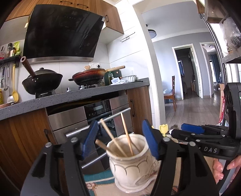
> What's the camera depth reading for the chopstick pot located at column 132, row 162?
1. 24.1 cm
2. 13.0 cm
2. 13.0 cm
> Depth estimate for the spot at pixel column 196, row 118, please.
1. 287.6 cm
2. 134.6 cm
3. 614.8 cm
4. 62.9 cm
2. 134.6 cm
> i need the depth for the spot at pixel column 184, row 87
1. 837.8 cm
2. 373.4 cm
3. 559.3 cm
2. 373.4 cm
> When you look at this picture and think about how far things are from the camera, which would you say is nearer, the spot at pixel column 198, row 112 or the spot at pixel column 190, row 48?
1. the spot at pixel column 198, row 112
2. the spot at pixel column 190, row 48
1. the spot at pixel column 198, row 112
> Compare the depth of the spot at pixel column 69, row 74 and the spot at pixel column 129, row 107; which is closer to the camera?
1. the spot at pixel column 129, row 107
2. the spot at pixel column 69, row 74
1. the spot at pixel column 129, row 107
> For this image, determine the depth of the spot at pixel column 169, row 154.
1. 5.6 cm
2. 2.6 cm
1. 5.6 cm
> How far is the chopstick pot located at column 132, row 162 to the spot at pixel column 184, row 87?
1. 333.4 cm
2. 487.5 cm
2. 487.5 cm
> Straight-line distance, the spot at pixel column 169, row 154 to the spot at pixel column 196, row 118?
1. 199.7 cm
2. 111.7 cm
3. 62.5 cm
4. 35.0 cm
1. 199.7 cm
